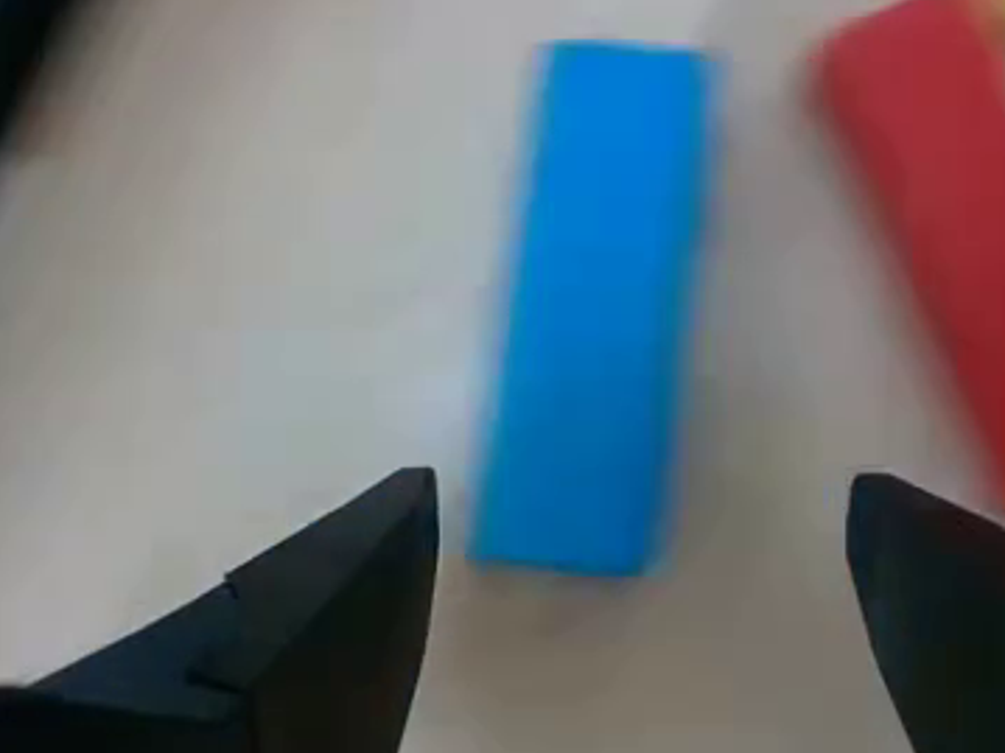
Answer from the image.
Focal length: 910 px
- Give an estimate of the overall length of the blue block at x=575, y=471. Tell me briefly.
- The object referred to as the blue block at x=575, y=471 is roughly 7.4 centimetres long.
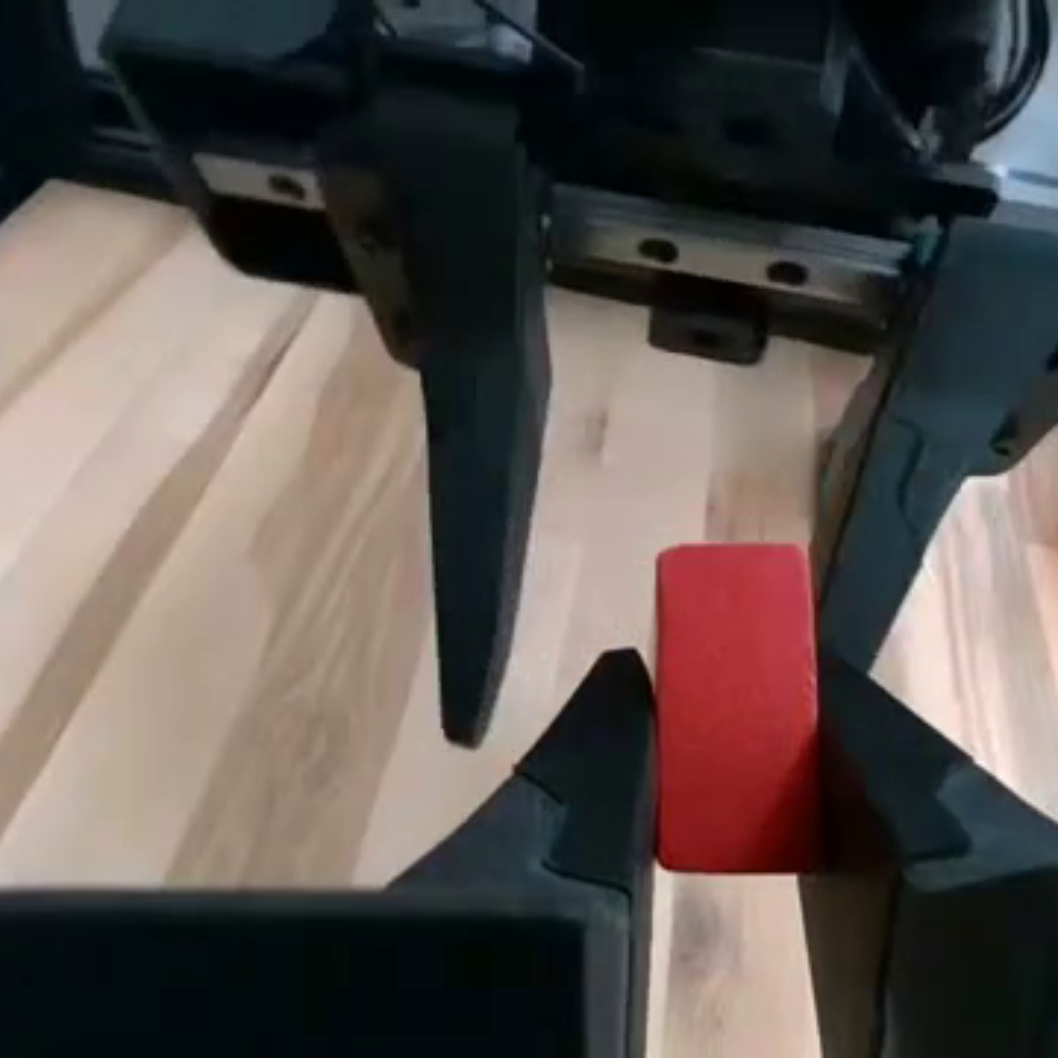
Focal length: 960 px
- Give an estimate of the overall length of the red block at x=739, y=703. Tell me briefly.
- The object referred to as the red block at x=739, y=703 is roughly 2.9 centimetres long.
